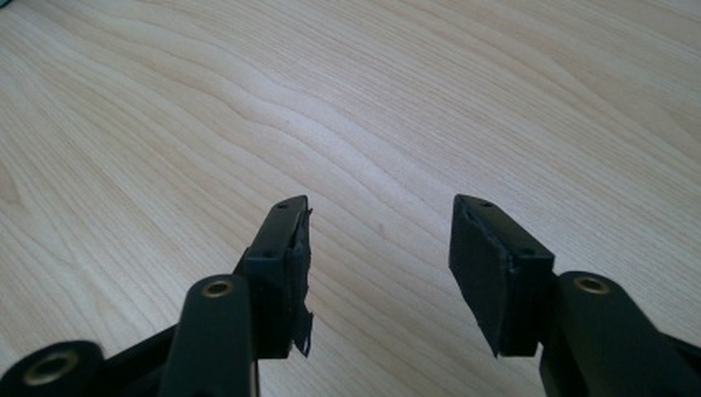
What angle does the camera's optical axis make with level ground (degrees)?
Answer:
About 67°
